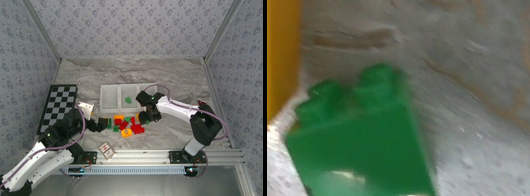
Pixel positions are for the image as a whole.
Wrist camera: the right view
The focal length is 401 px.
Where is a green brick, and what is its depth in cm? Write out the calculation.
Position in the image: (369, 160)
Edge pixels: (302, 182), (424, 144)
Size in pixels = sqrt((424 - 302)^2 + (182 - 144)^2) = 128 px
True size: about 3.2 cm
Distance = focal length * true size / size in pixels = 401 * 3.2 / 128 = 10.0 cm
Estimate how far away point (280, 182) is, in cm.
13.7
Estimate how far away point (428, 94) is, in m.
0.122
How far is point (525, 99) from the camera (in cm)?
12.1
